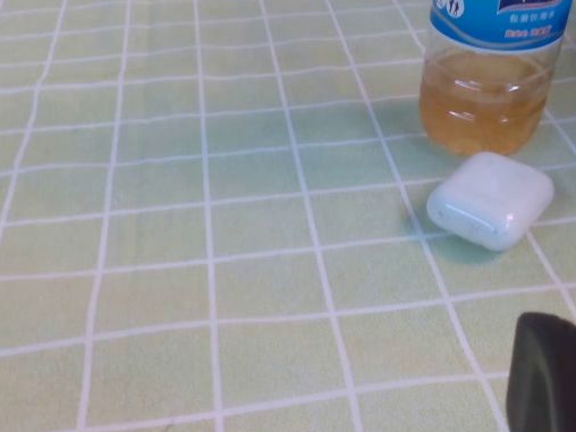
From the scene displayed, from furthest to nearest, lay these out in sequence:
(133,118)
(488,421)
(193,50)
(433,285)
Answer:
(193,50) > (133,118) > (433,285) > (488,421)

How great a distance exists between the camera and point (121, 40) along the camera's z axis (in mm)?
466

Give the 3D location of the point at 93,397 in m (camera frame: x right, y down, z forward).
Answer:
(-0.071, 0.067, 0.255)

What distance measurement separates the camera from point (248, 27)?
47.4cm

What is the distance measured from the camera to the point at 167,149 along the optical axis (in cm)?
37.2

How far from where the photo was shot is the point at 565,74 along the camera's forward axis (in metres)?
0.41

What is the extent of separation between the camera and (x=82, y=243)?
318 millimetres

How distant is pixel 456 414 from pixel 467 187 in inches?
4.25

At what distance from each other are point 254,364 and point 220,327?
0.02 metres

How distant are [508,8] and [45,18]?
1.099ft

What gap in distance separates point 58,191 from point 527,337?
289 mm

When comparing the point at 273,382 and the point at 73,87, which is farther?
the point at 73,87

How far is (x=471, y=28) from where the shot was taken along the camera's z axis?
0.31m

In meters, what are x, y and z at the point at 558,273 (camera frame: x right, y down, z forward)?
(0.115, 0.025, 0.291)

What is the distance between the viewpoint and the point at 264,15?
0.49 metres

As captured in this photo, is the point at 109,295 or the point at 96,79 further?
the point at 96,79

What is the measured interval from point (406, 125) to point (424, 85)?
0.097 ft

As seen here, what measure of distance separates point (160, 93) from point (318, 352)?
0.21 meters

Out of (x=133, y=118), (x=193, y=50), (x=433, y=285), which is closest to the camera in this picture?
(x=433, y=285)

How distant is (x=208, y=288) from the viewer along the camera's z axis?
293 mm

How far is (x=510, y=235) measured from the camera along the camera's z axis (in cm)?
29.0

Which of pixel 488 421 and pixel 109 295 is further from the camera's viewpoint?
pixel 109 295

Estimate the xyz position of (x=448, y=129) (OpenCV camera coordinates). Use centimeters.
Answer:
(8.2, -4.4, 35.0)
